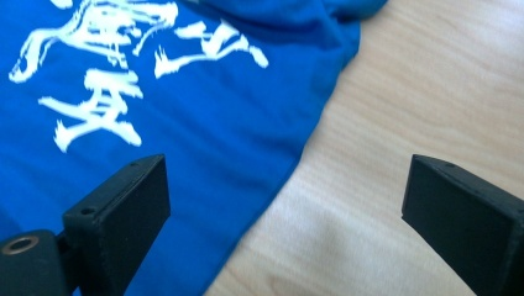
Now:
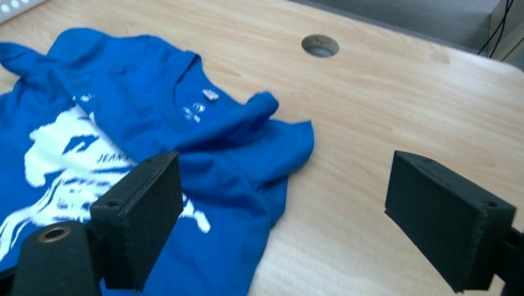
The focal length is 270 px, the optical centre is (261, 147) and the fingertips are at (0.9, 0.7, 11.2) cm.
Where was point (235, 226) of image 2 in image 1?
[301, 60]
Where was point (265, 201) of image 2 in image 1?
[339, 31]
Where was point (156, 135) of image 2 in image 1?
out of view
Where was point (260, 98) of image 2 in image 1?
out of view
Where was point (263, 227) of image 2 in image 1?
[337, 60]
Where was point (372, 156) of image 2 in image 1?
[460, 12]
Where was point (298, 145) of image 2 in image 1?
out of view
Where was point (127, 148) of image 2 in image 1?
out of view
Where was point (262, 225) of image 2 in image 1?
[335, 57]
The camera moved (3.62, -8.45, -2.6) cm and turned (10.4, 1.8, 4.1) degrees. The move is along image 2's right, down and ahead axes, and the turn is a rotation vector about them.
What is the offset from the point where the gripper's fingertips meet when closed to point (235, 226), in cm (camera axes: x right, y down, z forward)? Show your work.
Match in image 1: (301, 60)
Lens distortion: small
Without the rotation = (301, 60) rotated by (-10.4, -1.8, -4.1) degrees = (287, 110)
Parallax in y = 110 - 226 = -116 px
Pixels from centre = 110 - 147 = -37 px
Depth = (focal length × move down - pixels from centre × move ahead) / parallax = (270 × (-8.45) - (-37) × (-2.6)) / (-116) = (-2281.5 - 96.2) / (-116) = -2377.7 / (-116) = 20.5 cm
Right of the camera = (x - centre x) × depth / focal length = (235 - 261) × 20.5 / 270 = -2.0 cm
Down from the camera = (y - centre y) × depth / focal length = (226 - 147) × 20.5 / 270 = 6.0 cm
From the fingertips = (right, down, depth) - fingertips = (-2.0, 6.0, 20.5) - (0.9, 0.7, 11.2) = (-2.9, 5.3, 9.3) cm
Would closing now pinch that exact spot? no
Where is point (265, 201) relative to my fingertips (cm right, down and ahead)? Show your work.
Match in image 1: (339, 31)
Lens distortion: small
Without the rotation = (339, 31) rotated by (-10.4, -1.8, -4.1) degrees = (319, 82)
Parallax in y = 82 - 201 = -119 px
Pixels from centre = 82 - 147 = -65 px
Depth = (focal length × move down - pixels from centre × move ahead) / parallax = (270 × (-8.45) - (-65) × (-2.6)) / (-119) = (-2281.5 - 169) / (-119) = -2450.5 / (-119) = 20.6 cm
Right of the camera = (x - centre x) × depth / focal length = (265 - 261) × 20.6 / 270 = 0.3 cm
Down from the camera = (y - centre y) × depth / focal length = (201 - 147) × 20.6 / 270 = 4.1 cm
From the fingertips = (right, down, depth) - fingertips = (0.3, 4.1, 20.6) - (0.9, 0.7, 11.2) = (-0.6, 3.4, 9.4) cm
Would closing now pinch that exact spot? no
